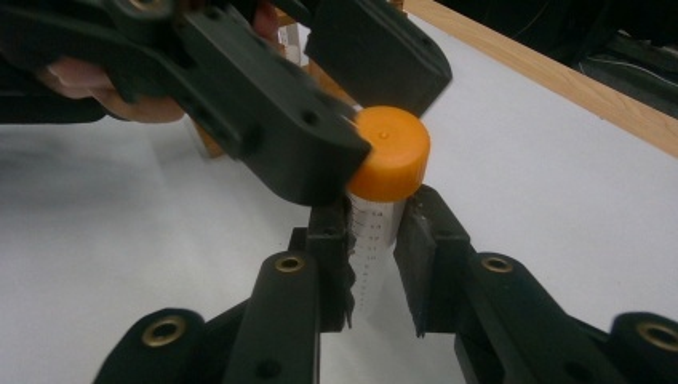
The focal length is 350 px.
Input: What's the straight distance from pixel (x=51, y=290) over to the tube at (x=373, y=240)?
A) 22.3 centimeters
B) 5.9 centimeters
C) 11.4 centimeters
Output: A
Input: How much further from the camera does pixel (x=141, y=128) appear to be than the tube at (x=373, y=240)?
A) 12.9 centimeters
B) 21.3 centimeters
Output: B
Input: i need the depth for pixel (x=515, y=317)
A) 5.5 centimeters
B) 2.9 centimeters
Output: A
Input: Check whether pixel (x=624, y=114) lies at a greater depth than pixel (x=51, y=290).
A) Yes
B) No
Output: A
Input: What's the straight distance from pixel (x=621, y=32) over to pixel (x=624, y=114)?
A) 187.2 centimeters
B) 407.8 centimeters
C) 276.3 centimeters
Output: A
